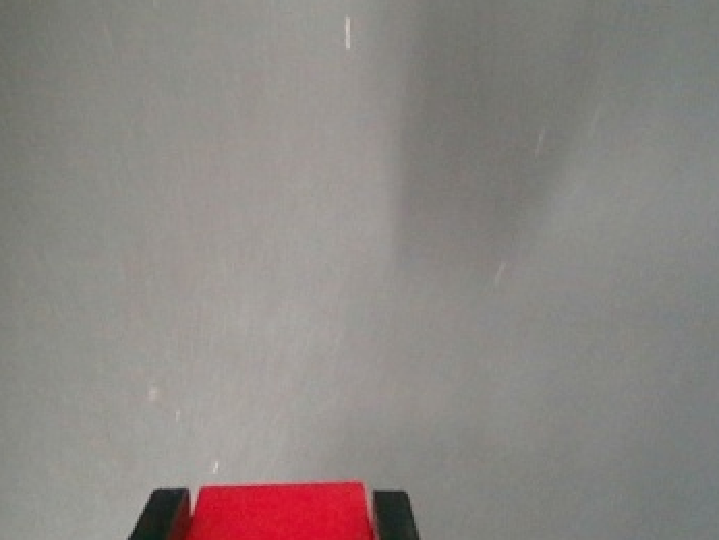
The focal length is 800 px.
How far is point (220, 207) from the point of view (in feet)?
0.881

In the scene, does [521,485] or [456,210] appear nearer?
[456,210]

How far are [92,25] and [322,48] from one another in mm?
76

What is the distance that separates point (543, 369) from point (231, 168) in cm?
12.6

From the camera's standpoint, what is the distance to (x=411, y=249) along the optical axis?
0.879 ft

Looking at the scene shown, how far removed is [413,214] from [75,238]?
0.386 feet

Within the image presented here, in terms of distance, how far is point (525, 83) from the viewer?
9.86 inches

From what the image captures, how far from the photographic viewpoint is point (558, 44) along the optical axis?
24.6 centimetres

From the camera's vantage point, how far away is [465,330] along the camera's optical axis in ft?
0.901

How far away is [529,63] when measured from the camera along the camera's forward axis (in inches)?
9.79

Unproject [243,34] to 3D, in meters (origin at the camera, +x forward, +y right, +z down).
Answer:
(0.252, -0.037, -0.075)

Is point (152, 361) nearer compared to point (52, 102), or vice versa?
point (52, 102)

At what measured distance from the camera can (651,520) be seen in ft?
0.950

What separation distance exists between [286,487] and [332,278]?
0.123 meters

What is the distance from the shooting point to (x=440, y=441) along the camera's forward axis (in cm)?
28.8

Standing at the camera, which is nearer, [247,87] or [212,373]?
[247,87]

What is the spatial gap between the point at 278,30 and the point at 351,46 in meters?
0.023

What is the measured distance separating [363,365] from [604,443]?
8.8 centimetres

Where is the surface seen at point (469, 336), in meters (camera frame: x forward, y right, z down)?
(0.275, 0.037, 0.022)

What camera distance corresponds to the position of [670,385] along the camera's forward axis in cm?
27.5

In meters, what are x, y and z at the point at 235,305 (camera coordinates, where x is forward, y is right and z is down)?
(0.278, -0.044, 0.012)
